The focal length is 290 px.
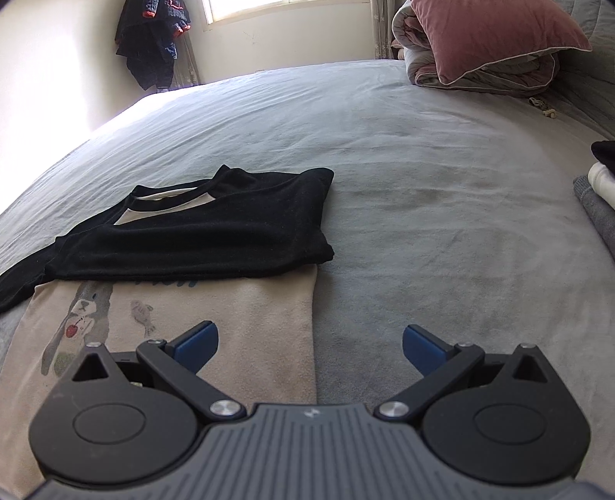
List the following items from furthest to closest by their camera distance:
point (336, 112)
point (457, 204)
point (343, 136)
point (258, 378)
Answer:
point (336, 112) → point (343, 136) → point (457, 204) → point (258, 378)

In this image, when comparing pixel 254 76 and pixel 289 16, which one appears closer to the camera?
pixel 254 76

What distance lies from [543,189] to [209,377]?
0.402 m

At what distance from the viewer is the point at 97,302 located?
9.14 inches

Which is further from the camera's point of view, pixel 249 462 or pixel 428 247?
pixel 428 247

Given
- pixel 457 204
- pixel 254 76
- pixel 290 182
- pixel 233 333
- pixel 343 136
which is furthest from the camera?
pixel 254 76

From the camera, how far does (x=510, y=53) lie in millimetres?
392

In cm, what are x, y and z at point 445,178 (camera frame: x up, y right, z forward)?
(8.4, 16.0, 30.2)

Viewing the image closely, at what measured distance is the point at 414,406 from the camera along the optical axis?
0.186ft

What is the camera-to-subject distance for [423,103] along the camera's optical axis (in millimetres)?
526

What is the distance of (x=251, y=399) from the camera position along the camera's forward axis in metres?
0.152

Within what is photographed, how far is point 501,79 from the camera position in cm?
55.9

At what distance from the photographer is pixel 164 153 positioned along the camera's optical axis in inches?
20.83

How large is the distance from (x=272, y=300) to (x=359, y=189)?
0.169 metres

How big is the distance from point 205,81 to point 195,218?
2.586m

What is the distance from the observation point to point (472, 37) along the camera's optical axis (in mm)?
419

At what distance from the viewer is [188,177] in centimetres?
40.4

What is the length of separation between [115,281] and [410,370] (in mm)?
281

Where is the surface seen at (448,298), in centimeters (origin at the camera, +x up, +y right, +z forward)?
(-3.5, 10.1, 18.9)

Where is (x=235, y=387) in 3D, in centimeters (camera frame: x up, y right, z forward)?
(-8.4, -4.4, 15.9)

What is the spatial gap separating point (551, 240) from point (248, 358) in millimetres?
290

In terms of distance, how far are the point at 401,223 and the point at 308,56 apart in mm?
2335

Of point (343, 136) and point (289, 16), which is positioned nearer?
point (343, 136)
